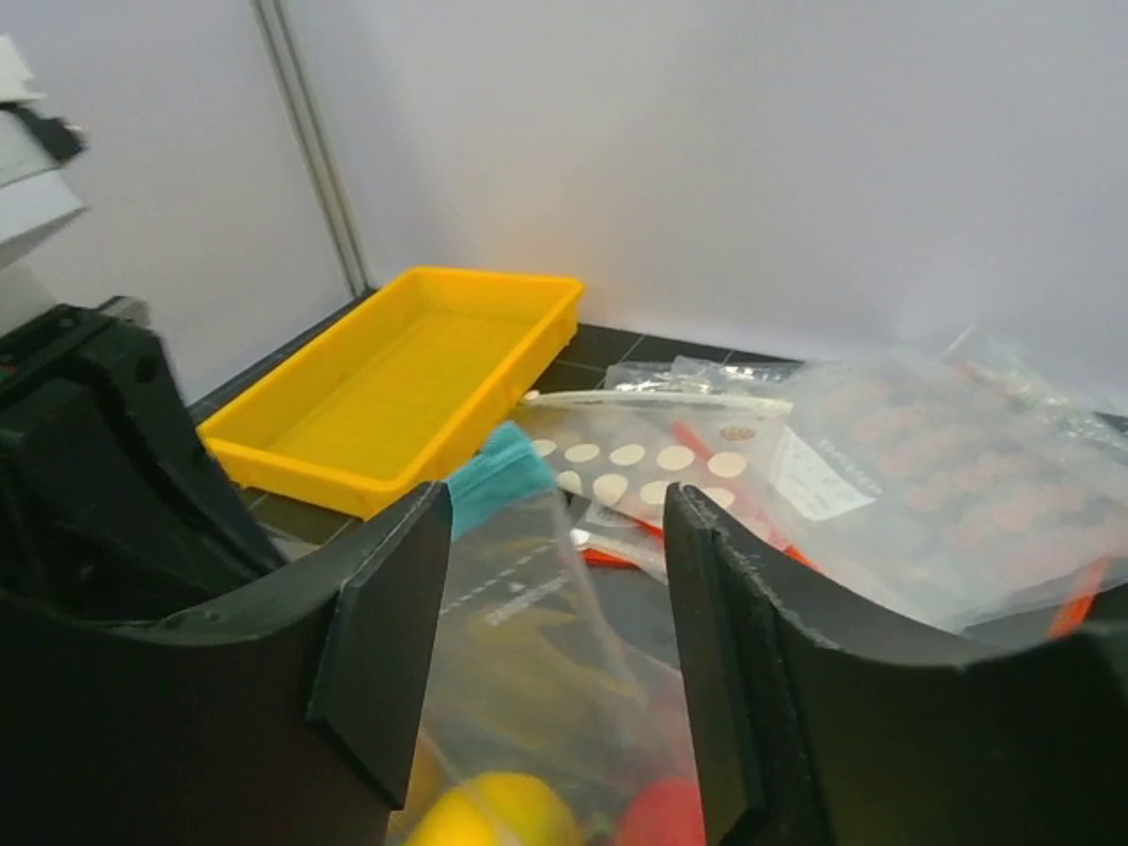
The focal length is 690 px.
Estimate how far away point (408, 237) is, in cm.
93.6
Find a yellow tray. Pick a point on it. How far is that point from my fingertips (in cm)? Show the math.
Where the fingertips would meet: at (553, 506), depth: about 14.9 cm
Yellow tray: at (390, 400), depth: about 73.8 cm
Ahead = object depth - fingertip depth = 73.8 - 14.9 = 58.9 cm
Right of the fingertips: about -18.6 cm
Down from the fingertips: about -4.1 cm
Total distance = sqrt(ahead^2 + right^2 + down^2) = sqrt(58.9^2 + (-18.6)^2 + (-4.1)^2) = 61.9 cm
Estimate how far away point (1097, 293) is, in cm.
56.2
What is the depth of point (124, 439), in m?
0.186
